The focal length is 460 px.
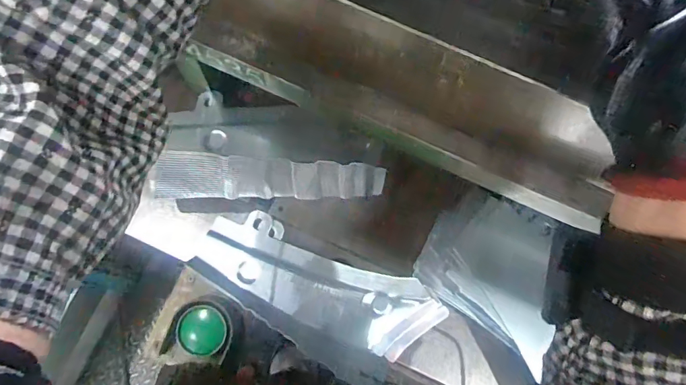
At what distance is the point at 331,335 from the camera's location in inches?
23.30

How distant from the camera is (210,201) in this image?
63.8 centimetres

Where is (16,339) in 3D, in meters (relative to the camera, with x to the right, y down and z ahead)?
(-0.140, 0.063, 0.196)

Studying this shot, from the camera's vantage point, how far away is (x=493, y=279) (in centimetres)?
56.2

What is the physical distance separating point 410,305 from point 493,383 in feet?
0.521

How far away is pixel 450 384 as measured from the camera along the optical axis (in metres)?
0.617

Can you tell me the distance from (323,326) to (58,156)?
17.48 inches

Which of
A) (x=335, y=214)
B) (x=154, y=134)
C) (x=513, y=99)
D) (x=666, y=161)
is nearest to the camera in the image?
(x=666, y=161)

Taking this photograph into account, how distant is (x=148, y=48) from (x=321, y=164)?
0.951 feet

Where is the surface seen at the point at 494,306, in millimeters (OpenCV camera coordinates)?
(184, 139, 553)

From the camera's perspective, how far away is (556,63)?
13.80 inches

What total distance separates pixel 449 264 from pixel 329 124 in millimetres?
236

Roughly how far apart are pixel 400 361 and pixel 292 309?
0.168 metres

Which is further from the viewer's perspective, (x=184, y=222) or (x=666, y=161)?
(x=184, y=222)

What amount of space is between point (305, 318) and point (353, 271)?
87mm

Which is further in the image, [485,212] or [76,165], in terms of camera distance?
[485,212]

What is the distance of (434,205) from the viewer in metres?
0.617

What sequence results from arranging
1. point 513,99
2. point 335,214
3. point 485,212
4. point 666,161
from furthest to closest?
1. point 335,214
2. point 485,212
3. point 513,99
4. point 666,161

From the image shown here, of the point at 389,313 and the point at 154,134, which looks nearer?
the point at 154,134

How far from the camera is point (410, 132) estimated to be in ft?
1.645

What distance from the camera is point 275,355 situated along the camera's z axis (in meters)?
0.669

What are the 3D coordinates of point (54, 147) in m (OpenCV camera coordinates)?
(-0.130, -0.020, 0.205)

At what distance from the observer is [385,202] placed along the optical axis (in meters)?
0.637
